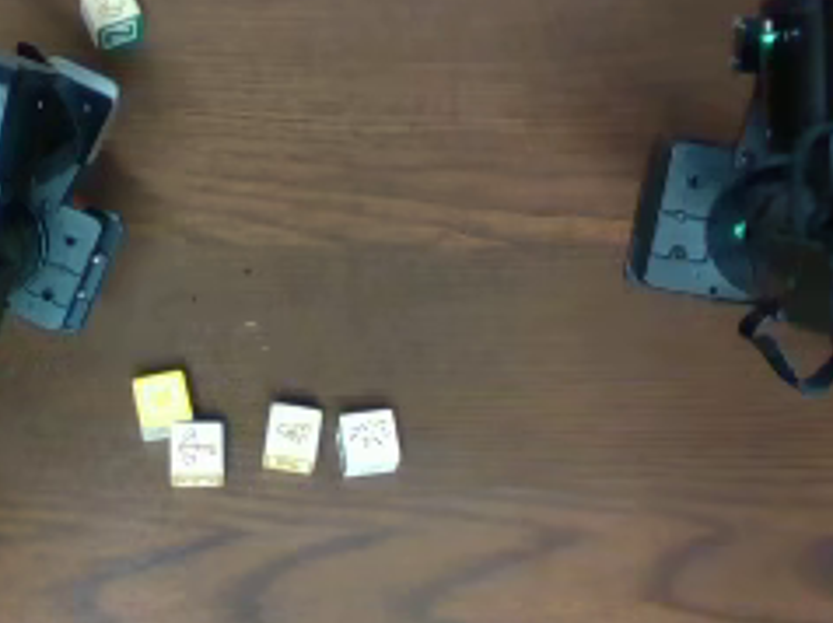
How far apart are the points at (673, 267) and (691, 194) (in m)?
0.032
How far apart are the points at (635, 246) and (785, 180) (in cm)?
8.9
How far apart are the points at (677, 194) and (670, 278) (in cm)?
3.6
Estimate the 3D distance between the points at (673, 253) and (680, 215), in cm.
1.7
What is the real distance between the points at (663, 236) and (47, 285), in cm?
30.8
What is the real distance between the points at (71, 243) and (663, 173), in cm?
29.4
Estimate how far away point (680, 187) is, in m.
0.689
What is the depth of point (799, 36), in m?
0.582
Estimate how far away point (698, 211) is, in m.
0.691
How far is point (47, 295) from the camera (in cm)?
82.6
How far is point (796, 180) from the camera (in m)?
0.636
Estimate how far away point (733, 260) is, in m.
0.662
